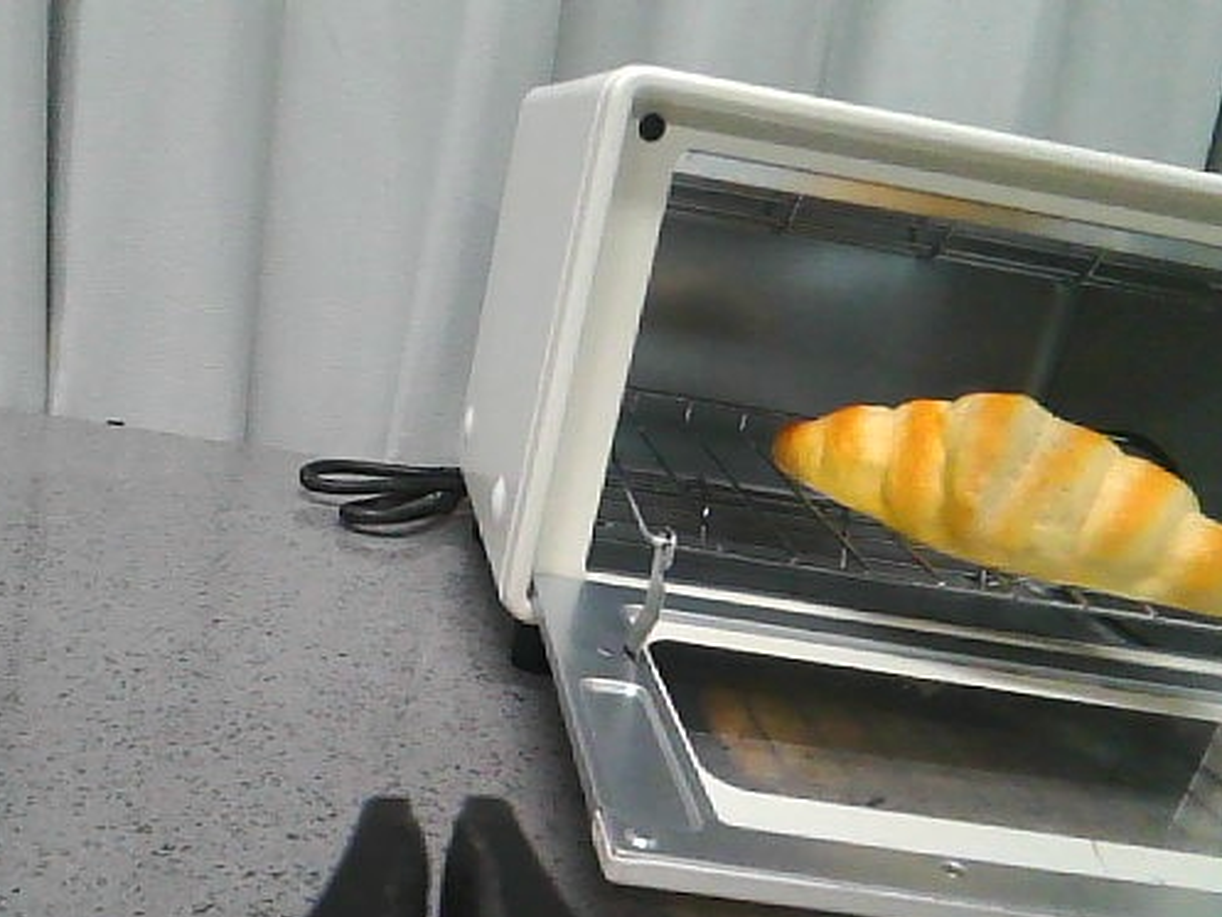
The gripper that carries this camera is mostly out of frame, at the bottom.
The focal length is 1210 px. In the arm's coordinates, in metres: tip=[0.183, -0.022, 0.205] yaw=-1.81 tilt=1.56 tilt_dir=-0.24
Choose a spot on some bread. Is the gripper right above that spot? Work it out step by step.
Bread: pixel (984, 478)
Spot straight below the gripper: below the image
Gap right in the image ≈ 0.177 m
Gap up in the image ≈ 0.258 m
Image right, in the arm's axes = (cos(yaw), sin(yaw)) = (cos(-1.81), sin(-1.81)) = (-0.237, -0.972)
Image up, in the arm's axes = (-sin(yaw), cos(yaw)) = (0.972, -0.237)
Move = gap right × image right + gap up × image up = 0.177 × (-0.237, -0.972) + 0.258 × (0.972, -0.237) = (0.209, -0.233) m
Goal = tip + move = (0.183, -0.022) + (0.209, -0.233) = (0.392, -0.255) m
Length of the move = √(0.209² + (-0.233)²) = 0.313 m
Lined up (within 0.02 m)? 0.313 ≥ 0.02, so no
